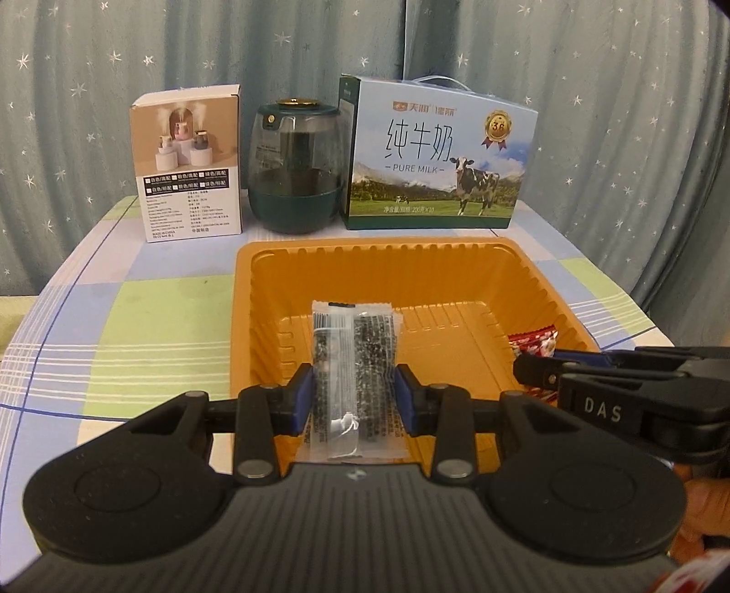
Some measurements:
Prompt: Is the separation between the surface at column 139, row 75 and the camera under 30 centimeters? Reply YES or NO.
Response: NO

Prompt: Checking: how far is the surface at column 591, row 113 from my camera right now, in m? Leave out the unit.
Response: 0.579

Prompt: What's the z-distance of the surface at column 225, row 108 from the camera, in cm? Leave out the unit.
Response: 32.3

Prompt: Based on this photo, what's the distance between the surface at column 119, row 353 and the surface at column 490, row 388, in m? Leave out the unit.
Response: 0.327

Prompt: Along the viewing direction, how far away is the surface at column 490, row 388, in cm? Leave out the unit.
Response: 26.3

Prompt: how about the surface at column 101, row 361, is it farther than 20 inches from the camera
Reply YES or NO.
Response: NO

